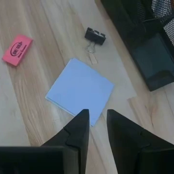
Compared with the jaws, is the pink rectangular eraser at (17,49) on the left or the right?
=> Left.
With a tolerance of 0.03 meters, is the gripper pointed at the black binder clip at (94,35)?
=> Nope.
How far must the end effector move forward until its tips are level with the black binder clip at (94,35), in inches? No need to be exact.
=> ~7 inches.
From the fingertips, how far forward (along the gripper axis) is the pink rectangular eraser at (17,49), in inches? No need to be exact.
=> ~5 inches.
